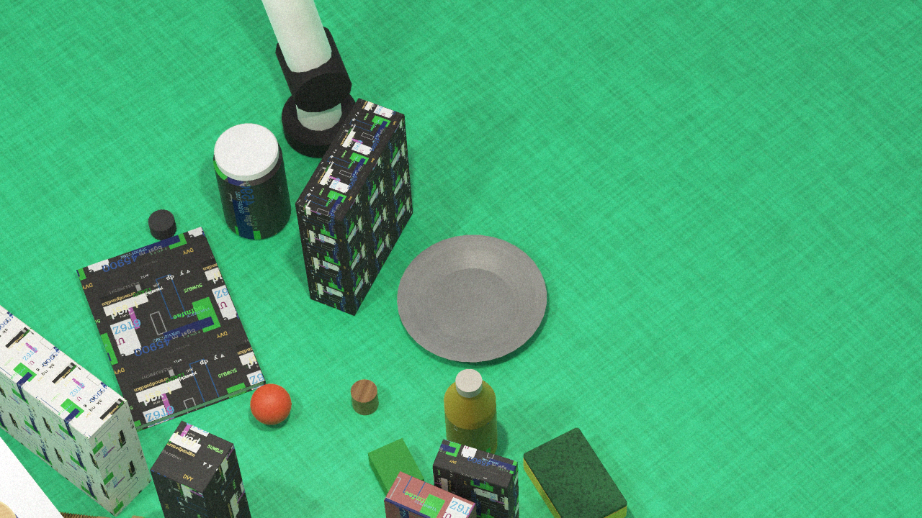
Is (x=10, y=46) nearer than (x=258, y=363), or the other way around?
(x=258, y=363)

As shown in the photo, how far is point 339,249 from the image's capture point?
8.905 ft

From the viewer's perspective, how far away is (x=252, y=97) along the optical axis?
3020mm

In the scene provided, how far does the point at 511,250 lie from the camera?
285.9cm

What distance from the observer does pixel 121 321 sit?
282.7 centimetres

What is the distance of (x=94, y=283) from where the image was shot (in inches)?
112.50

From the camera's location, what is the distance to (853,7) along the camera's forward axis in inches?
120.87

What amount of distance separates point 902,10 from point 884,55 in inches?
3.14

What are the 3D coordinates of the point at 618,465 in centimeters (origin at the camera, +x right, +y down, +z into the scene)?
(18.4, 24.1, 271.5)

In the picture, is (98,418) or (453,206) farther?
(453,206)

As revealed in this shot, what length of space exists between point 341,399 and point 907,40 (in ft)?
2.941

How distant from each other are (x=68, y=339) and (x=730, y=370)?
31.63 inches

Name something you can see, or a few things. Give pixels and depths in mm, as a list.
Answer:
- box [355,206]: 2686 mm
- jar [252,181]: 2794 mm

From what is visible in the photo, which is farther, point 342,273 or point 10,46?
point 10,46

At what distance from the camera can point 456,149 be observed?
9.730 feet

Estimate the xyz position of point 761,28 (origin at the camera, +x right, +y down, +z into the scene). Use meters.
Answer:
(0.395, -0.304, 3.056)

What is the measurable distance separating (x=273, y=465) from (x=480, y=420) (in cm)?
26.7

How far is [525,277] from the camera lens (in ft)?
9.327
